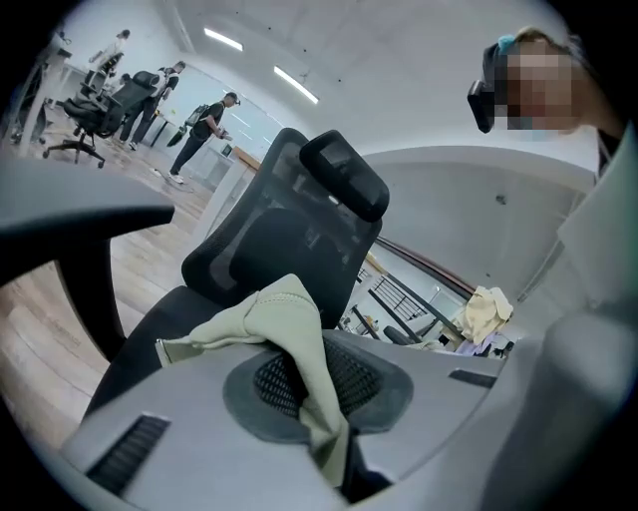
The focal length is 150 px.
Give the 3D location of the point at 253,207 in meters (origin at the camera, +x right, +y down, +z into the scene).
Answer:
(-0.154, -0.120, 0.345)

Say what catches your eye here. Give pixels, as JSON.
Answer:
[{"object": "green cloth", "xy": [300, 344]}]

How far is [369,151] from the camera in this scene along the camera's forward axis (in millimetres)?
2076

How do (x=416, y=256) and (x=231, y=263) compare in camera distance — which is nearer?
(x=231, y=263)

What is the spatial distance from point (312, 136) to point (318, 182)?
4.34 meters

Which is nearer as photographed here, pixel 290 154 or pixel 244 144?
pixel 290 154

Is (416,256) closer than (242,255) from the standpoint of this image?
No

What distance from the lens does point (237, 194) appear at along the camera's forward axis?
48.1cm

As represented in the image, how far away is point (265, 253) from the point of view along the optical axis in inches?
14.30

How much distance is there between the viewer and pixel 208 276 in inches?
11.91

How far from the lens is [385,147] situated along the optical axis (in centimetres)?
177.8

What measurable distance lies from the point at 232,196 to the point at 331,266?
0.43 meters

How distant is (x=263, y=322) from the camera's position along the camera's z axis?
0.09 meters

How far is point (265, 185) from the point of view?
35.9cm

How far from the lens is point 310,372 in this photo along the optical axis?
82 mm

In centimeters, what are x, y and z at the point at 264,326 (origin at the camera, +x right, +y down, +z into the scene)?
(-3.3, 4.5, 8.7)

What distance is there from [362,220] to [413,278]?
6.46 m

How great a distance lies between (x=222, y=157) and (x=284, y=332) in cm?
385.9
